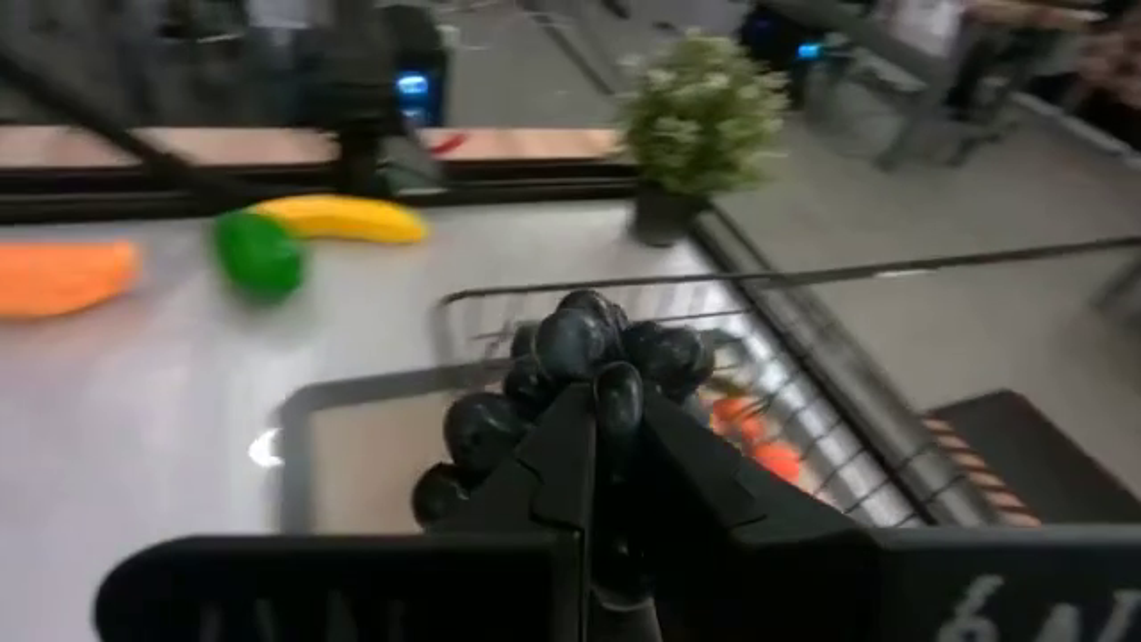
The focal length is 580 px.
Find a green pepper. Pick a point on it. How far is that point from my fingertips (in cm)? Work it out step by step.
Where the fingertips would meet: at (623, 415), depth ≈ 10.9 cm
Green pepper: at (259, 248), depth ≈ 46.2 cm
Ahead = object depth - fingertip depth = 46.2 - 10.9 = 35.3 cm
Right of the fingertips ≈ -25.7 cm
Down from the fingertips ≈ -7.2 cm
Total distance = √(ahead² + right² + down²) = √(35.3² + (-25.7)² + (-7.2)²) = 44.3 cm
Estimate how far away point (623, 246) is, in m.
0.654
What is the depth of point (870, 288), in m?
2.172
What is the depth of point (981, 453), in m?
1.617
